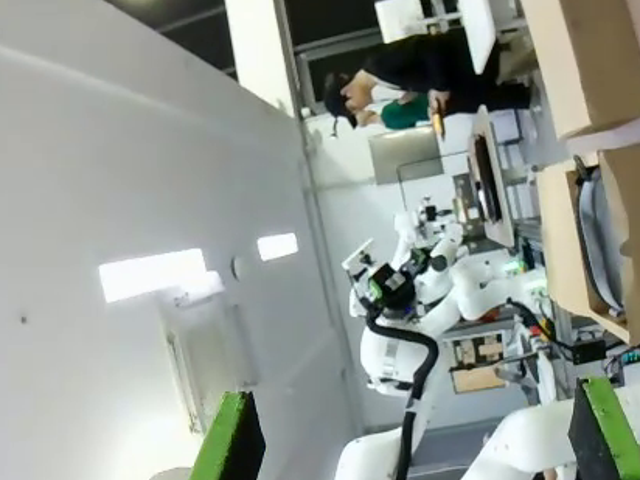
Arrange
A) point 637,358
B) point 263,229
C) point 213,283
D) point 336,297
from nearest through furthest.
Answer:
point 637,358
point 213,283
point 263,229
point 336,297

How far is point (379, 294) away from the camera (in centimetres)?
101.1

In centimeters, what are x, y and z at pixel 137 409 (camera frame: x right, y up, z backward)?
(-84.6, -76.2, -242.7)

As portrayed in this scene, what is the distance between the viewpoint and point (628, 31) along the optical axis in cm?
57.8

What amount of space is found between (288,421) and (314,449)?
1.925 ft

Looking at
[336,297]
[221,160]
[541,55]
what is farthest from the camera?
[336,297]

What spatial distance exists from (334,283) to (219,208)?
2533mm

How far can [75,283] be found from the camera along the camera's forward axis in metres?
2.218

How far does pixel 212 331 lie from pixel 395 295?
250.2cm

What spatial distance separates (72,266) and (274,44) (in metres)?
4.124

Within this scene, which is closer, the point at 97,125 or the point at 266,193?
the point at 97,125

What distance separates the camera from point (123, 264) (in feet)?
8.511

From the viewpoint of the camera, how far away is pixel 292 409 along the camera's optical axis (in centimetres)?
433.2

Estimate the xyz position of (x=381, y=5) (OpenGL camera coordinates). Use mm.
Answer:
(529, 2168, -4907)

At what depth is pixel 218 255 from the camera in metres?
3.654

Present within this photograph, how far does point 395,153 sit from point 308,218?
1.219 meters

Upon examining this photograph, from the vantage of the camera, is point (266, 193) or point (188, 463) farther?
point (266, 193)

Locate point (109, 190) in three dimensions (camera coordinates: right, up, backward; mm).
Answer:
(-1013, 239, -2592)

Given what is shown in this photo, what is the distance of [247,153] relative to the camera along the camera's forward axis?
459.9 centimetres

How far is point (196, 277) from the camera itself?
3.286m

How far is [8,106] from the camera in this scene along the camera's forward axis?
1965 millimetres

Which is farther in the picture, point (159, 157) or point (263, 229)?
point (263, 229)

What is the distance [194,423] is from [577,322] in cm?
196.8
